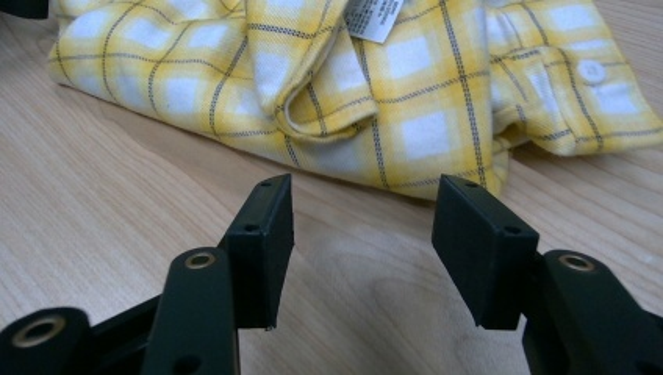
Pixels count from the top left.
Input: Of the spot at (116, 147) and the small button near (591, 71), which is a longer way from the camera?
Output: The spot at (116, 147)
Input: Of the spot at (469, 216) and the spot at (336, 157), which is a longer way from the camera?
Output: The spot at (336, 157)
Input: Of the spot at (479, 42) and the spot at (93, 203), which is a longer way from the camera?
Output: The spot at (93, 203)
